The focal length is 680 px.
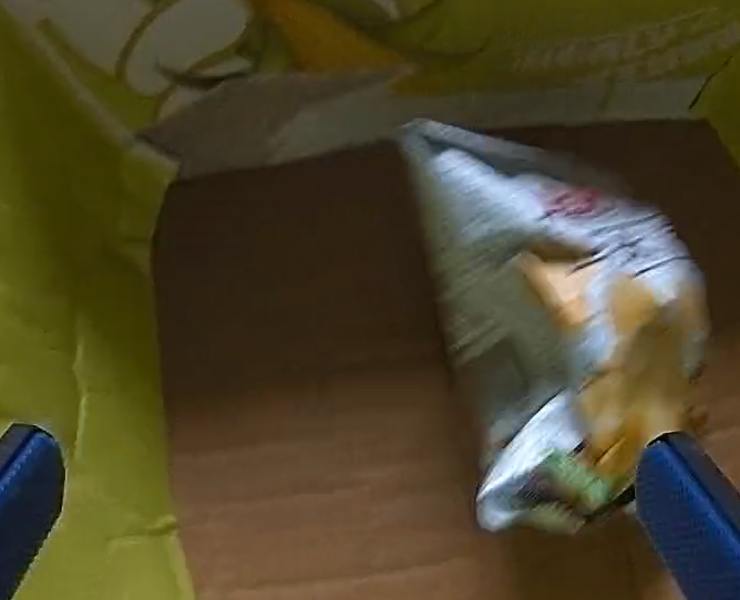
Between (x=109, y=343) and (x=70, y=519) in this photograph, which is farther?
(x=109, y=343)

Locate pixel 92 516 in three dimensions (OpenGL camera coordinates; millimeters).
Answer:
(-80, -65, -181)

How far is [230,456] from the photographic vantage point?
0.746ft

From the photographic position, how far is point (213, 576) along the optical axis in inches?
8.46

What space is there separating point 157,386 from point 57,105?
0.338 ft

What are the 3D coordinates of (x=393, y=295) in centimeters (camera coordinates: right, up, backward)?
(0.8, 0.2, -24.3)

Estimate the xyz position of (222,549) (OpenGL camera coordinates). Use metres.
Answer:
(-0.049, -0.085, -0.218)

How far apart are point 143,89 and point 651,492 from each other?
19.9cm

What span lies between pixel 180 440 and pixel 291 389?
4.3cm

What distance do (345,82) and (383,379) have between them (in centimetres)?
10.5

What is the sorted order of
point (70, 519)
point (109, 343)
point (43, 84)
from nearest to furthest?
point (70, 519), point (43, 84), point (109, 343)

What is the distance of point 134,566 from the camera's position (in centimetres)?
19.2

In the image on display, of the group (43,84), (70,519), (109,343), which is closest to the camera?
(70,519)

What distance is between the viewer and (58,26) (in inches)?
7.21

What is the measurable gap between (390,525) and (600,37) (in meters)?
0.184

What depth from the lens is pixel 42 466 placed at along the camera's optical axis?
10.0 centimetres

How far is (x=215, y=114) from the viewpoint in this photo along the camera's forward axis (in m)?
0.239

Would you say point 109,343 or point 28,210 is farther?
point 109,343

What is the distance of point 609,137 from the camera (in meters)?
0.260

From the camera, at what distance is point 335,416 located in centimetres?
23.1

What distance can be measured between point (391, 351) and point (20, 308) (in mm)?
123

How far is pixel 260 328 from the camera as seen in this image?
0.788 ft
